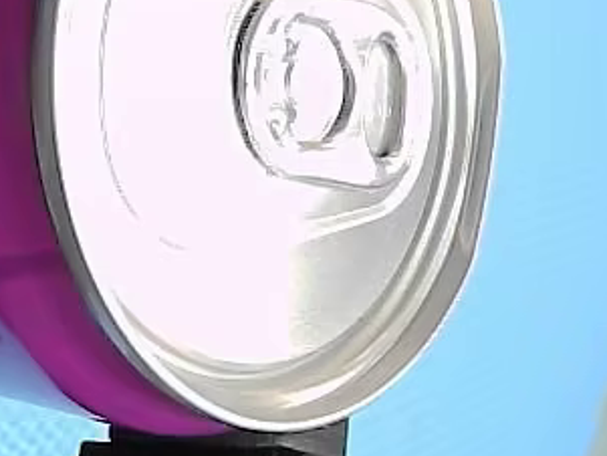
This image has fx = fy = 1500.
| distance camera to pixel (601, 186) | 49.6 centimetres |
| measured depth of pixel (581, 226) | 48.5 centimetres |
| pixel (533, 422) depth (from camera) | 47.4 centimetres |
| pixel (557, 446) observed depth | 49.4 centimetres |
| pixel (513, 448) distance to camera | 46.5 centimetres |
